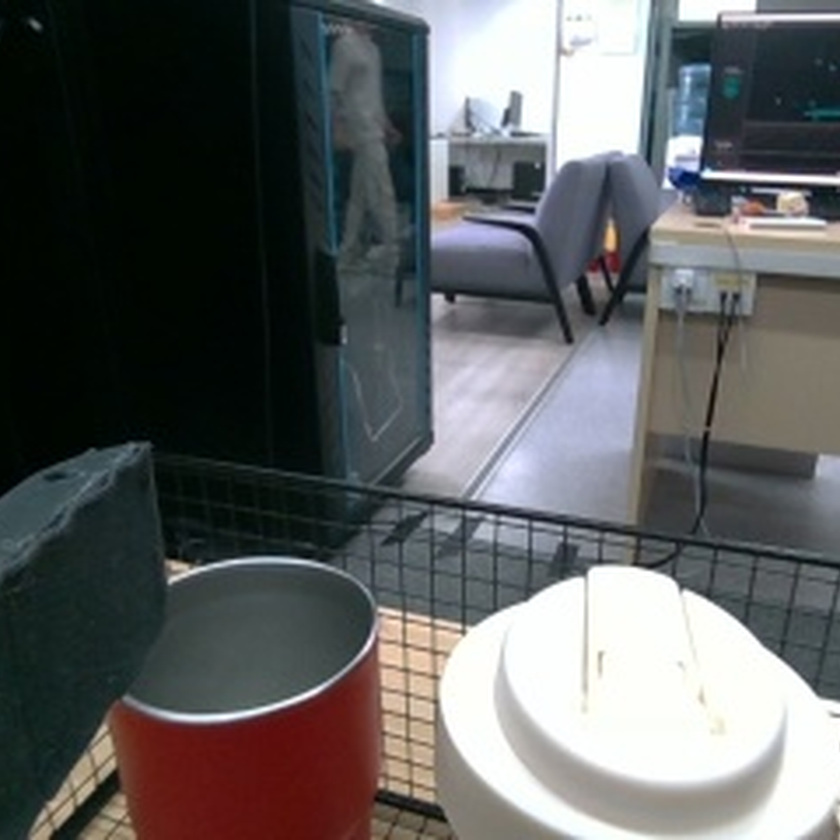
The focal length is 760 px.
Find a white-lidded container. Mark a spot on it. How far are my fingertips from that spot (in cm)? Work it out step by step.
Where the fingertips would meet: at (531, 464), depth: about 11.2 cm
White-lidded container: at (638, 719), depth: about 14.5 cm
Ahead = object depth - fingertip depth = 14.5 - 11.2 = 3.3 cm
Right of the fingertips: about 2.3 cm
Down from the fingertips: about 5.1 cm
Distance = sqrt(ahead^2 + right^2 + down^2) = sqrt(3.3^2 + 2.3^2 + 5.1^2) = 6.5 cm
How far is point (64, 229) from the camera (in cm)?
130.8
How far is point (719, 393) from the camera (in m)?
1.474
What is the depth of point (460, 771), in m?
0.152
